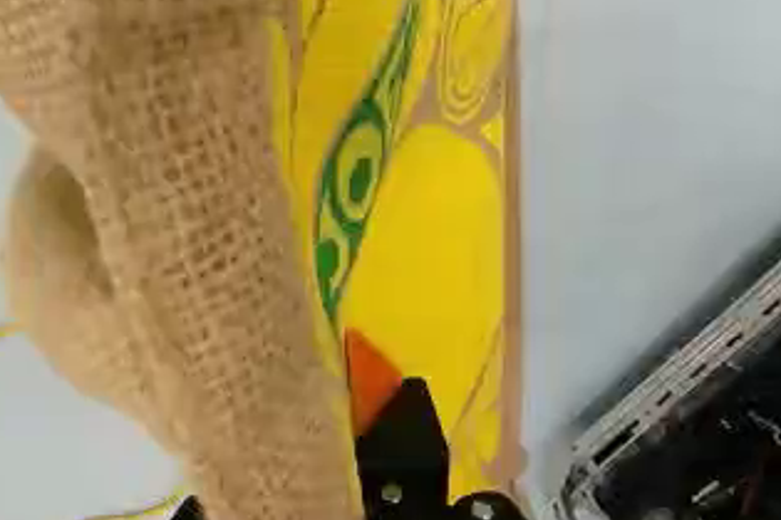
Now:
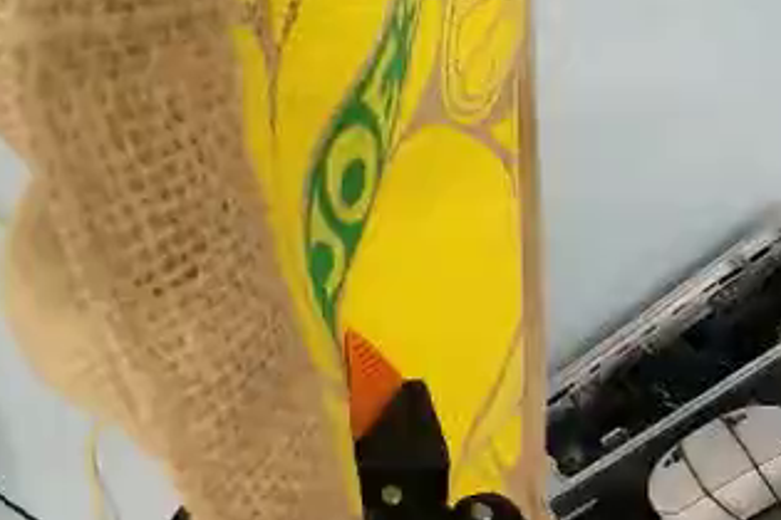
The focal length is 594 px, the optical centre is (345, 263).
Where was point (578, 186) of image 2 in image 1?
[606, 159]
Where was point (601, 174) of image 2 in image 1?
[635, 137]
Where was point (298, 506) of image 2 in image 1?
moved
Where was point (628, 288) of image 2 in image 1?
[689, 281]
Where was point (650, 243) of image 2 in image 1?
[713, 219]
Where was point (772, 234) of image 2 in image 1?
out of view
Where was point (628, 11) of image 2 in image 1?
out of view
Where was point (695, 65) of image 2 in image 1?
out of view
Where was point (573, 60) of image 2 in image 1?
out of view
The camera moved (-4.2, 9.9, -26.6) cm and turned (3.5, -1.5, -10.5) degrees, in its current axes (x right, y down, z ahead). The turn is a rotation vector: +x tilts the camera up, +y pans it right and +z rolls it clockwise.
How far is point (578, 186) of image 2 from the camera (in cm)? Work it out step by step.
Same point in image 1: (606, 159)
Lens distortion: small
With the camera's turn undone = (606, 159) rotated by (-3.5, 1.5, 10.5) degrees = (634, 246)
Parallax in y = 246 − 186 = 60 px
Pixels from centre = 246 − 263 = -17 px
Depth = (focal length × move down − pixels from centre × move ahead) ÷ parallax = (594 × 9.9 − (-17) × (-26.6)) ÷ 60 = (5880.6 − 452.2) ÷ 60 = 5428.4 ÷ 60 = 90.5 cm
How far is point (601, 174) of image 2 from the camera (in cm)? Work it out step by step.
Same point in image 1: (635, 137)
Lens distortion: small
With the camera's turn undone = (635, 137) rotated by (-3.5, 1.5, 10.5) degrees = (667, 229)
Parallax in x = 667 − 601 = 66 px
Pixels from centre = 667 − 345 = 322 px
Depth = (focal length × move right − pixels from centre × move ahead) ÷ parallax = (594 × (-4.2) − 322 × (-26.6)) ÷ 66 = (-2494.8 − (-8565.2)) ÷ 66 = 6070.4 ÷ 66 = 92.0 cm
